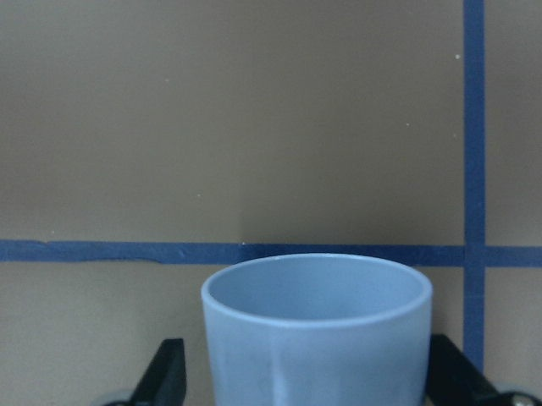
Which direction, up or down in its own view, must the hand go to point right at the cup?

up

